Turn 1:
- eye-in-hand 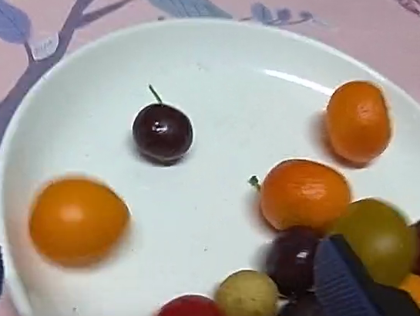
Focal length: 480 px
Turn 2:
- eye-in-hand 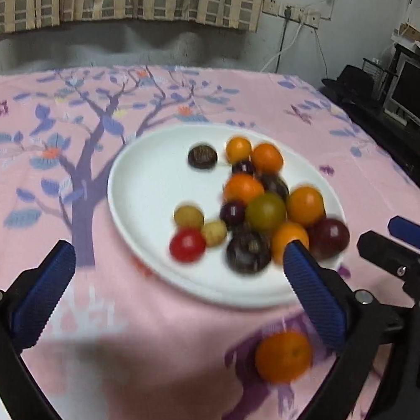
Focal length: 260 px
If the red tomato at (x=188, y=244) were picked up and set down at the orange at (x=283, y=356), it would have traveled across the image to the right.
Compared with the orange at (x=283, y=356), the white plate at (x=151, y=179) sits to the left in the photo.
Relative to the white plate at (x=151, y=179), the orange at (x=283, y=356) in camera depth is closer.
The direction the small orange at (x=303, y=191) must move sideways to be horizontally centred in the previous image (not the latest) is left.
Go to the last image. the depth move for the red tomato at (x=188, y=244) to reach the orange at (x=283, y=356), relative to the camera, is closer
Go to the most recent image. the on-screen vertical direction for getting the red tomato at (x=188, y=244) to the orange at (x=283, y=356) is down
